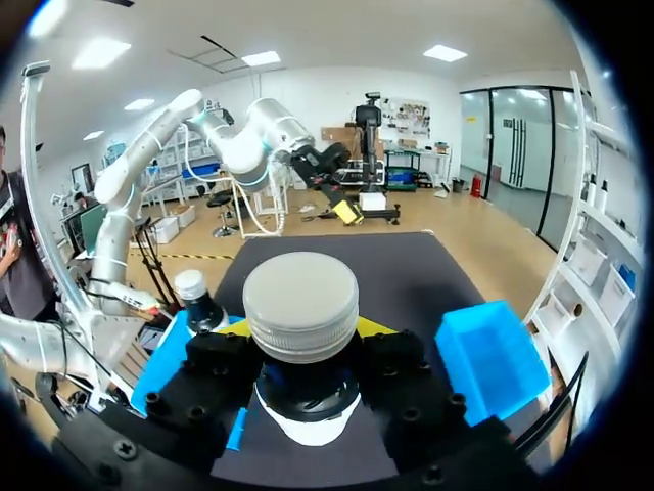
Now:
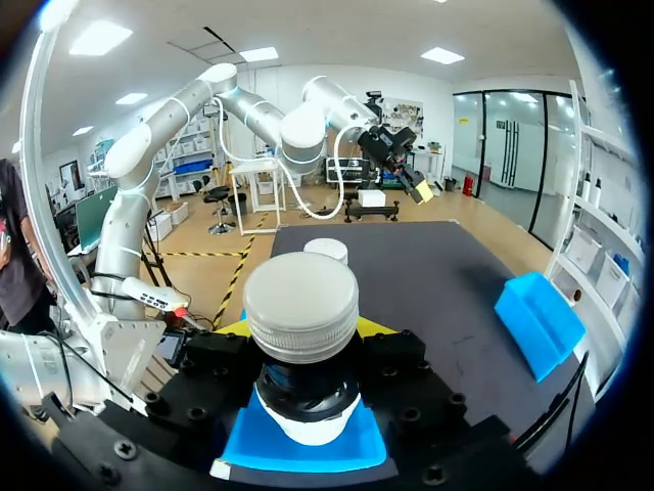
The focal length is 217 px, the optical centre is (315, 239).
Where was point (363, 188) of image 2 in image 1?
[364, 191]
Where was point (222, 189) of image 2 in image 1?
[225, 193]
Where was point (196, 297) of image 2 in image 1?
hidden
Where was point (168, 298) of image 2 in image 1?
[143, 299]
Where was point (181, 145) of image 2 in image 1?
[189, 149]
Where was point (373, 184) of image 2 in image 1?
[374, 187]
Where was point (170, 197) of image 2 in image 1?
[177, 200]
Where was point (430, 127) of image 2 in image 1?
[437, 127]
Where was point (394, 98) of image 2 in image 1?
[400, 98]
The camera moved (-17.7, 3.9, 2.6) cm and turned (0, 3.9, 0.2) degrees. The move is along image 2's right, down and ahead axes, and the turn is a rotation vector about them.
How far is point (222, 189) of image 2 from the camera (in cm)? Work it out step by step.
Same point in image 1: (225, 193)
Lens distortion: too large to triangulate
Estimated depth ~ 257.3 cm
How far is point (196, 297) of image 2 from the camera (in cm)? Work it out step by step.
Same point in image 1: hidden, so can't triangulate
Estimated depth ~ 145.3 cm
